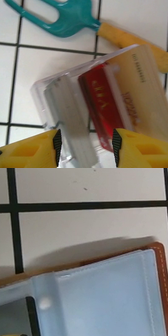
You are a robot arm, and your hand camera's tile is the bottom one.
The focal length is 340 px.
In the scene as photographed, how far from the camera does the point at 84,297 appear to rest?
0.158 m

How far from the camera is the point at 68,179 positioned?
0.166 m

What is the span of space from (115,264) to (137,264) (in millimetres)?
14

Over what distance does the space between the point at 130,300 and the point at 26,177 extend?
7.9 cm

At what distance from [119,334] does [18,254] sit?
6.3 cm

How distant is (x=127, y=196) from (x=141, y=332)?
0.245ft

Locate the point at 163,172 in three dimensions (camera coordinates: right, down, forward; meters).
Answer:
(0.049, -0.049, 0.202)

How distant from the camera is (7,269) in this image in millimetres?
150

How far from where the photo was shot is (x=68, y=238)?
16.6cm

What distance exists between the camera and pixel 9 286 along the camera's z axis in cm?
14.1

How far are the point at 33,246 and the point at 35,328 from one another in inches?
1.42

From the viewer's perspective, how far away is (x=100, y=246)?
17.6 cm

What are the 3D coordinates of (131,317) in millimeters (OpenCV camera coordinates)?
(24, 34, 172)

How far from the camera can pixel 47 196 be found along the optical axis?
0.160 meters

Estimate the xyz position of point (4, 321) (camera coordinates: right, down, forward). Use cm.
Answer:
(-3.1, 2.7, 13.7)

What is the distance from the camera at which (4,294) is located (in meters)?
0.141

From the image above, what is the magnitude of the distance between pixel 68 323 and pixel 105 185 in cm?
7.4

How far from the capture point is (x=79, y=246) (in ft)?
0.556
